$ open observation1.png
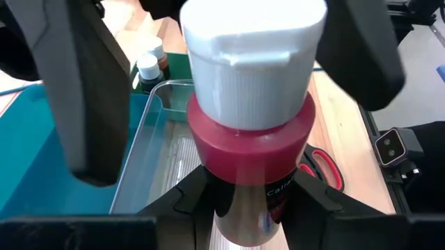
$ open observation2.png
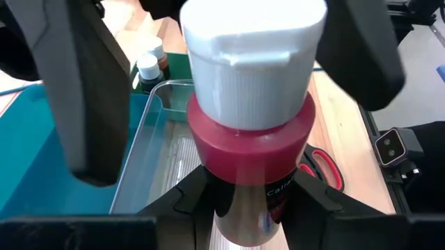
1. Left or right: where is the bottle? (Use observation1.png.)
Left.
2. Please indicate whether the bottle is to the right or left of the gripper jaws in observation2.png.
Left.
